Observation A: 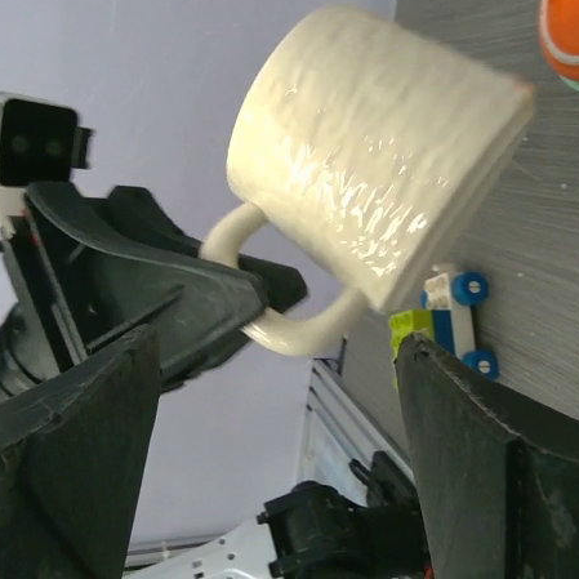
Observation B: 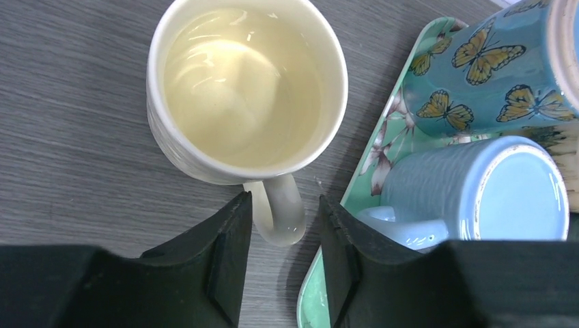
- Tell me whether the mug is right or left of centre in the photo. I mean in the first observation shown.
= right
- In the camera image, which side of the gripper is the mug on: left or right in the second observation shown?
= right
